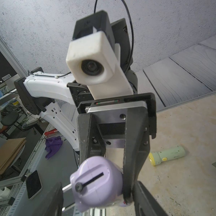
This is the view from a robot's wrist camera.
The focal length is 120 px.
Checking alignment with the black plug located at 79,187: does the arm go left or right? left
